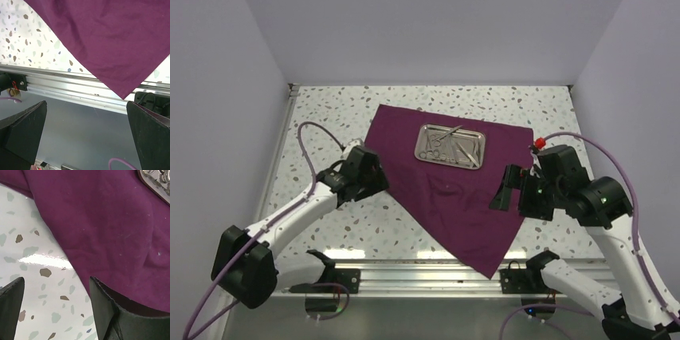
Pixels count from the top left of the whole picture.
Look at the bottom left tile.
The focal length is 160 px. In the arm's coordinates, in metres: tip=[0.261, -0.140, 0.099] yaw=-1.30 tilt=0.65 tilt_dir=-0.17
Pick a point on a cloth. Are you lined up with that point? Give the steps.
Cloth: pixel (95, 216)
Going straight down, the gripper lands at: (40, 255)
Error right in the image ≈ 0.076 m
Error up in the image ≈ 0.057 m
Image right, in the arm's axes = (cos(yaw), sin(yaw)) = (cos(-1.30), sin(-1.30)) = (0.267, -0.964)
Image up, in the arm's axes = (-sin(yaw), cos(yaw)) = (0.964, 0.267)
Move = error right × image right + error up × image up = 0.076 × (0.267, -0.964) + 0.057 × (0.964, 0.267) = (0.075, -0.058) m
Goal = tip + move = (0.261, -0.140) + (0.075, -0.058) = (0.336, -0.198) m
Length of the move = √(0.075² + (-0.058)²) = 0.095 m
Lined up (within 0.02 m)? 0.095 ≥ 0.02, so no
